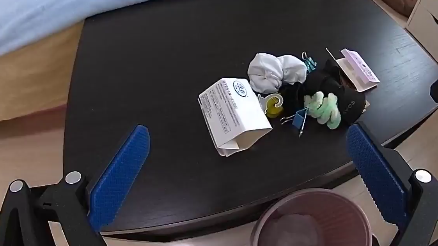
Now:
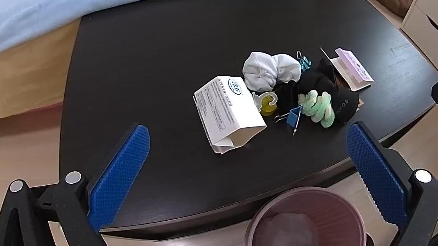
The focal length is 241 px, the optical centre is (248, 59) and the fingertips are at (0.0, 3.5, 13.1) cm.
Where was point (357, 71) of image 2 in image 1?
[363, 71]
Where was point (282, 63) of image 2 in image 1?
[287, 64]
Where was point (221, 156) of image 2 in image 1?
[226, 158]
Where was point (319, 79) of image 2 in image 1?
[325, 80]
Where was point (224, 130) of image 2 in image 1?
[229, 133]
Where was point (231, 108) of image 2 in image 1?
[237, 110]
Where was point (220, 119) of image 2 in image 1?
[226, 122]
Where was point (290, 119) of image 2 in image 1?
[296, 121]
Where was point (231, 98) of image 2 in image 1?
[236, 100]
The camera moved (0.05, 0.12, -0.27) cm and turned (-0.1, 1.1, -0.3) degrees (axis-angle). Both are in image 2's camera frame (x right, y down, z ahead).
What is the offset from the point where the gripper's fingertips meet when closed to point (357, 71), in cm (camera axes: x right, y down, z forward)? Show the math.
In image 1: (363, 71)
Lens distortion: too large to triangulate
Depth by eye ≈ 30.2 cm
Right of the camera ≈ 14.7 cm
Down from the camera ≈ 1.6 cm
From the fingertips = (right, down, depth) − fingertips = (14.7, 1.6, 30.2) − (0.0, 3.5, 13.1) = (14.7, -1.9, 17.1) cm
Between the fingers? no
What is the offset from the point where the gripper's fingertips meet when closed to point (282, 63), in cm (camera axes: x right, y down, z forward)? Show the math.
In image 1: (287, 64)
Lens distortion: small
Corrected for the turn = (287, 64) rotated by (0.1, -1.1, 0.3) degrees = (282, 64)
Shift in y = 64 − 63 = 1 px, too small to triangulate
Depth by eye ≈ 28.7 cm
Right of the camera = (x − centre x) × depth / focal length = (282 − 248) × 28.7 / 241 = 4.0 cm
Down from the camera = (y − centre y) × depth / focal length = (63 − 59) × 28.7 / 241 = 0.5 cm
From the fingertips = (right, down, depth) − fingertips = (4.0, 0.5, 28.7) − (0.0, 3.5, 13.1) = (4.0, -3.0, 15.6) cm
Between the fingers? no
